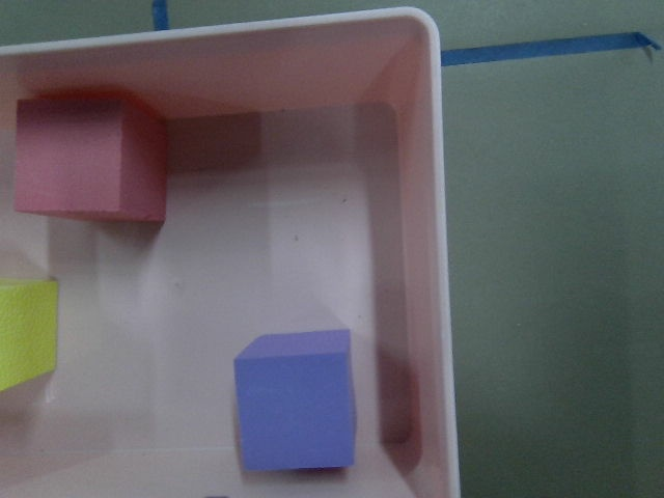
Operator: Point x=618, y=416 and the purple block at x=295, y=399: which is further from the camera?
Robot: Point x=618, y=416.
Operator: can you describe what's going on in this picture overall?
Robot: a pale pinkish plastic bin sits on a dull greenish-grey surface, with a red block, a yellow block and a purple block inside it. the yellow one is cut off by the left edge of the photo. there's some blue tape on the surface outside the bin.
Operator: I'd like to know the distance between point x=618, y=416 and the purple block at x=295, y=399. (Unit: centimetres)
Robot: Approx. 21.2 cm.
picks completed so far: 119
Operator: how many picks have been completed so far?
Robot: 119 picks
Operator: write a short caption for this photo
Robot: three colourful blocks in a pale pink plastic bin.
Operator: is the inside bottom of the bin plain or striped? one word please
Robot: plain
